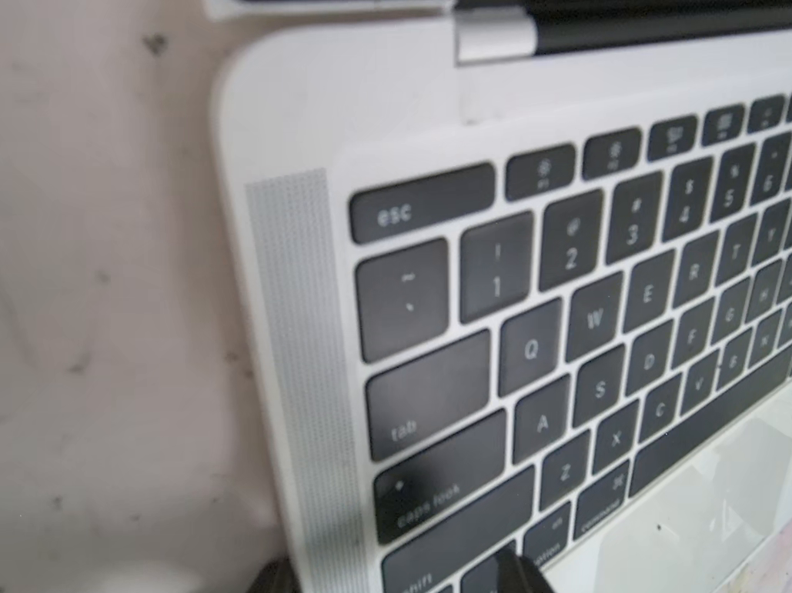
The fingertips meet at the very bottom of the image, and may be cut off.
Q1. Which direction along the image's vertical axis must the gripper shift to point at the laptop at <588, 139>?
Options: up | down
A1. up

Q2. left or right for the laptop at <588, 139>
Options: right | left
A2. right

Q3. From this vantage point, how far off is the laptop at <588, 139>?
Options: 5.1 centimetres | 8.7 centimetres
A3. 8.7 centimetres

